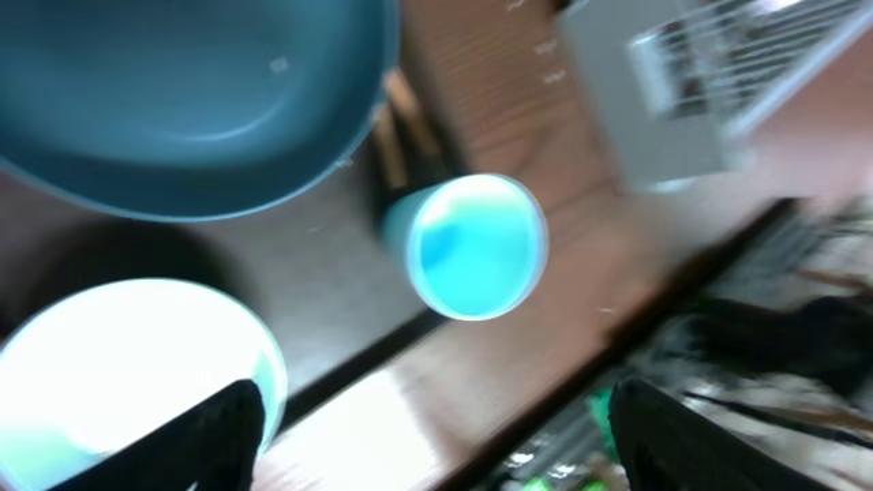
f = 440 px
Operator: How far forward until the jaws are level with the light-blue cup at (465, 231)? In inches, please. Just the number.
Robot: 8.0
Operator: The light-blue cup at (465, 231): left or right of the hand?
Robot: right
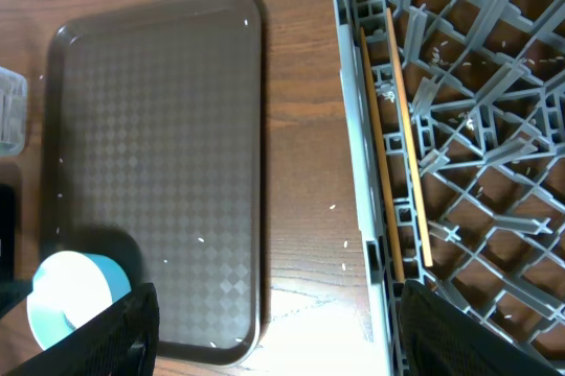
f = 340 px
Operator: How far forward until the jaws are level with the light-blue cup at (80, 281)? In inches, please. Just the number.
Robot: 10.0
Operator: The light-blue cup at (80, 281): left or right of the hand?
Robot: left
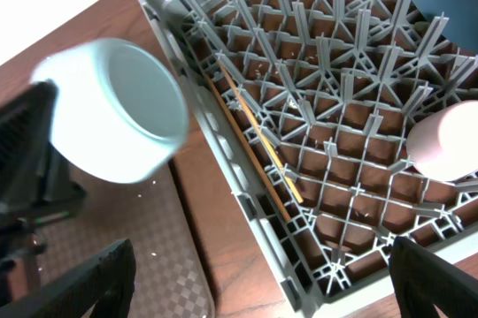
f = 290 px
Operator: How far forward until the jaws are level with the small pink-lined cup at (458, 140)? In inches, please. Just the number.
Robot: 6.3
Operator: The small pink-lined cup at (458, 140): left or right of the hand?
Robot: right
